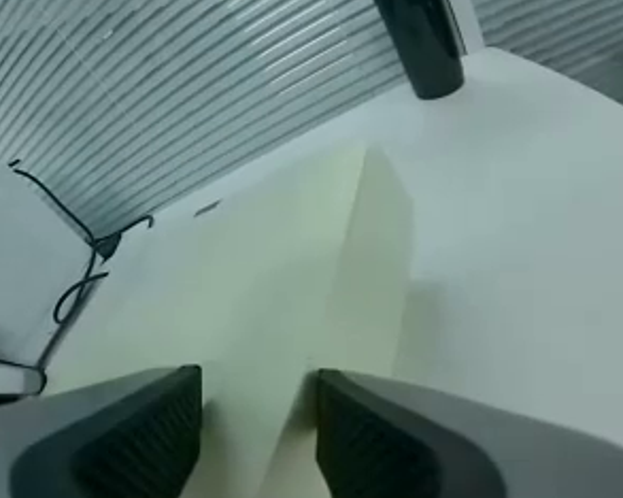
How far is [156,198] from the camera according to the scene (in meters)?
0.57

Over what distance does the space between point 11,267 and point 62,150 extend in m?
0.27

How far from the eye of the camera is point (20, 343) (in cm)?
33.4

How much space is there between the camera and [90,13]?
1.132 feet

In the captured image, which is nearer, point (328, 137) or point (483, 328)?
point (483, 328)

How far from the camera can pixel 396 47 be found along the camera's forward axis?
349 millimetres

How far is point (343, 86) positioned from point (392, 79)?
7.9 cm

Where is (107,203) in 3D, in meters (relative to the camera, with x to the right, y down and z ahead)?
(-0.418, -0.089, 0.569)

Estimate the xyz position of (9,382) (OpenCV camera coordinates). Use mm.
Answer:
(-261, 128, 201)

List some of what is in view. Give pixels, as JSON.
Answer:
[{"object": "box", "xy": [285, 299]}]

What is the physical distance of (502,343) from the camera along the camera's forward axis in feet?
0.59

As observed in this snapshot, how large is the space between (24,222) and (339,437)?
0.53 meters

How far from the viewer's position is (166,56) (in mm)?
411

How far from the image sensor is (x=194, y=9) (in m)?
0.37

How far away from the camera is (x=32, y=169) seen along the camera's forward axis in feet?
1.64

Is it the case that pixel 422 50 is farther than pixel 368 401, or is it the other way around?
pixel 422 50

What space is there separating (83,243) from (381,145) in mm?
490

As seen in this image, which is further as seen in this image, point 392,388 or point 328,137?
point 328,137
